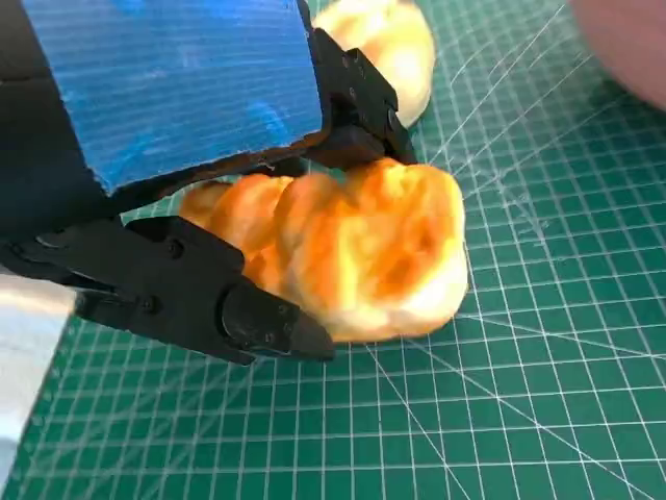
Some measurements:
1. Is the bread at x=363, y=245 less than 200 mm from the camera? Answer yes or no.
yes
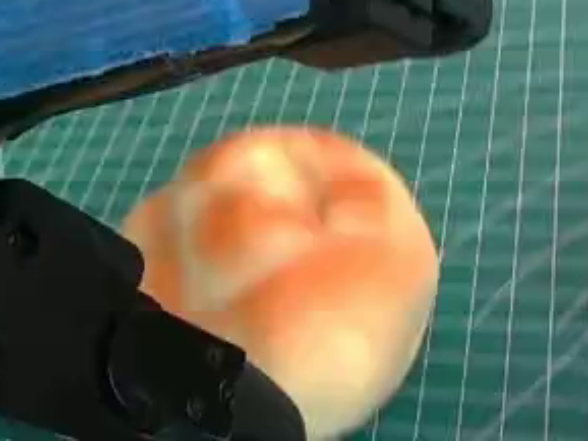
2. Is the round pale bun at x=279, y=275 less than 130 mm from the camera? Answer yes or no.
no
